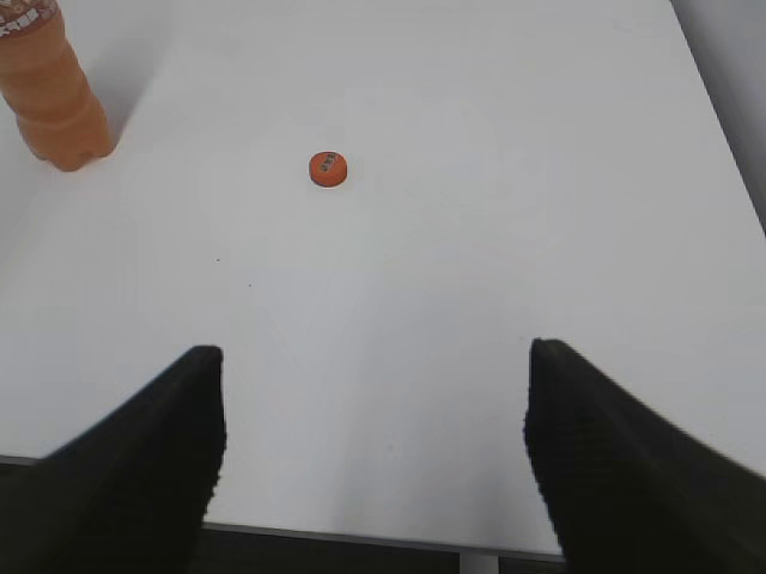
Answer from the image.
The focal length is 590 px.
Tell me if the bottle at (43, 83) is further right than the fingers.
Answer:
No.
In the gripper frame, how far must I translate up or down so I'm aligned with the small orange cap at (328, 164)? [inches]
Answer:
Down: 1.7 inches.
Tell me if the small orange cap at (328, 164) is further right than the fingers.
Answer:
No.
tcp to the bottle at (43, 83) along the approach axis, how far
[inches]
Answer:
~12.9 inches.
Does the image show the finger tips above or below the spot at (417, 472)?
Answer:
Above.
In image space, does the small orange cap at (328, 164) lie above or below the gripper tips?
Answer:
Above.
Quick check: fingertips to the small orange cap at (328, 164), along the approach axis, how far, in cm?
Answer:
~34.3 centimetres.
